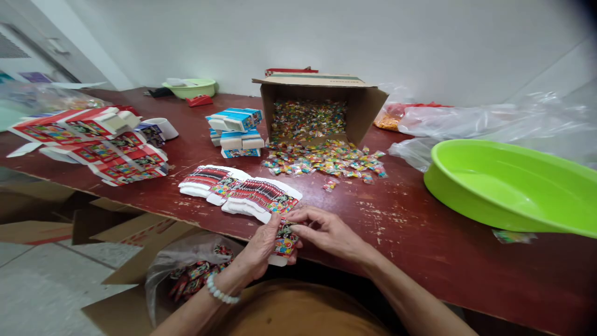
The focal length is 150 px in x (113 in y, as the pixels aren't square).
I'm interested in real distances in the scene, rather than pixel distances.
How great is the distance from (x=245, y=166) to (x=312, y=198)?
10.82 inches

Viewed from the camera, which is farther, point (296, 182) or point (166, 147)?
point (166, 147)

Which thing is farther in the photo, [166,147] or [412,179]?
[166,147]

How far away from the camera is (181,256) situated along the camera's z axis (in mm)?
614

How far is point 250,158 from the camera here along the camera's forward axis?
0.566m

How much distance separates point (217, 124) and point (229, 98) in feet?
3.038

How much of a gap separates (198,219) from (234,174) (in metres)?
0.176

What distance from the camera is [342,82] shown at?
0.525m

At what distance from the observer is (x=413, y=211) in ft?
1.287

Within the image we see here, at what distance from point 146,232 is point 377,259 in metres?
1.195

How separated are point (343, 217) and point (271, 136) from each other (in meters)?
0.514

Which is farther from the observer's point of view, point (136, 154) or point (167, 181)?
point (167, 181)

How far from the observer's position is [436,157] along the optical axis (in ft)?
1.273

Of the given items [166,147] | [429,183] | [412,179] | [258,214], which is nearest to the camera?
[258,214]

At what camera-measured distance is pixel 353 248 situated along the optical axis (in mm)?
210

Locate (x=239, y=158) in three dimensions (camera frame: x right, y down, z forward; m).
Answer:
(-0.222, -0.038, 0.564)

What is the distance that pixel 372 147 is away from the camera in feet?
2.148

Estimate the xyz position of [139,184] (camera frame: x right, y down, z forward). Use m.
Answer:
(-0.511, 0.077, 0.476)

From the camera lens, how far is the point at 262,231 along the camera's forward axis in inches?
9.86

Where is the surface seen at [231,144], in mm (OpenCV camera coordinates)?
(-213, -94, 473)

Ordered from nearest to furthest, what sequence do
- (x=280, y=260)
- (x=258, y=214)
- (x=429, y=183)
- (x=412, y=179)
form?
(x=280, y=260), (x=258, y=214), (x=429, y=183), (x=412, y=179)

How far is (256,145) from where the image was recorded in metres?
0.506

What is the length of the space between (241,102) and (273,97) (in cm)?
48.1
